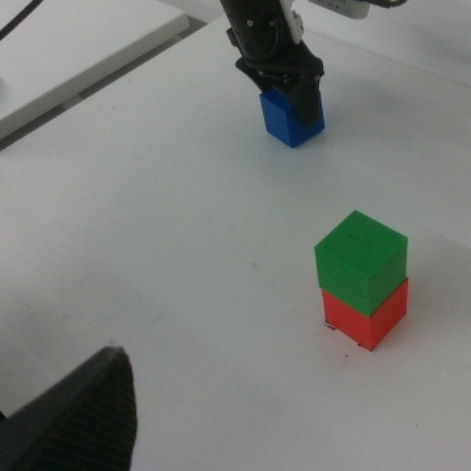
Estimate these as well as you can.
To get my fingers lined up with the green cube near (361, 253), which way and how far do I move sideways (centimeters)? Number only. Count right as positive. 5.3
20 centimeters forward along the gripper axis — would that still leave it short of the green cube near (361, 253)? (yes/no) yes
